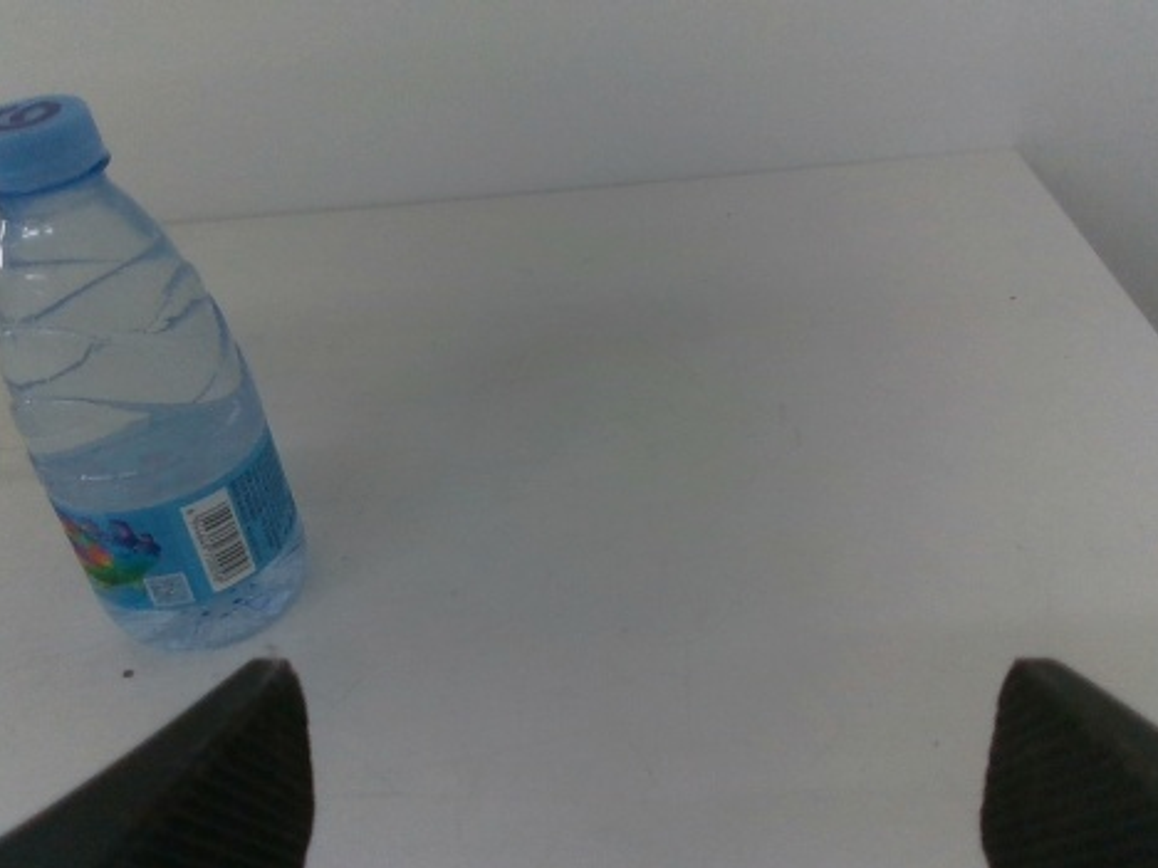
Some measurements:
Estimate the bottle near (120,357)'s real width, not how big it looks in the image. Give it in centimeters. 6 cm wide.
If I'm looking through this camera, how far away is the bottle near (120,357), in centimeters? That's 30 cm.
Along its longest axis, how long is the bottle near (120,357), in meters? It comes to about 0.16 m.
